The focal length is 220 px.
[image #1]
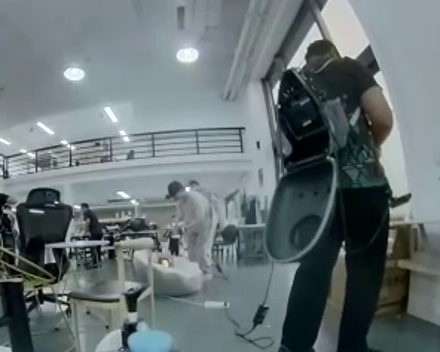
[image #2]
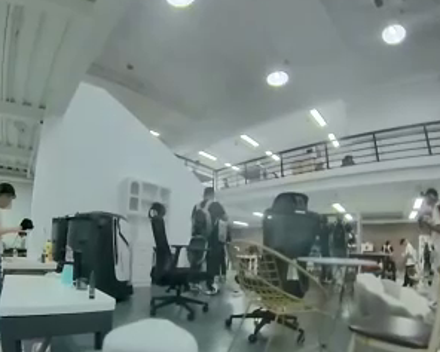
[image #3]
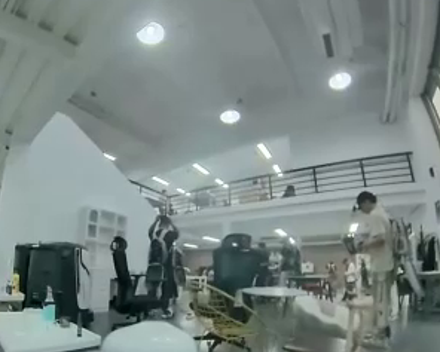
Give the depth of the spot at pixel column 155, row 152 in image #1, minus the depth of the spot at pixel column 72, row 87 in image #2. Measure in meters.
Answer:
4.27 m
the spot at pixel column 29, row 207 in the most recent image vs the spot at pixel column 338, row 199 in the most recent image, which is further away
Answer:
the spot at pixel column 338, row 199 in the most recent image
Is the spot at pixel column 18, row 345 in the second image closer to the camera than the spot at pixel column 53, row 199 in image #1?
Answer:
yes
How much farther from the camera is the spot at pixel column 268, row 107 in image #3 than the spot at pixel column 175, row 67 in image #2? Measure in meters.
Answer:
0.92 m
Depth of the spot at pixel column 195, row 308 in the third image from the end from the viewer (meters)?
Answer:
around 1.73 m
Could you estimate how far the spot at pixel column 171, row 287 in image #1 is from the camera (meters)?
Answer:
around 2.05 m
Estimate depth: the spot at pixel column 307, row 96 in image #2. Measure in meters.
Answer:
around 6.42 m
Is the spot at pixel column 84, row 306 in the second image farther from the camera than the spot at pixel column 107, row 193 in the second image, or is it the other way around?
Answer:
the spot at pixel column 107, row 193 in the second image
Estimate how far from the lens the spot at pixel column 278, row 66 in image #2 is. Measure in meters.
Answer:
around 6.10 m
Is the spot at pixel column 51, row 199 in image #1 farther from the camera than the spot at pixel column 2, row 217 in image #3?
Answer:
no
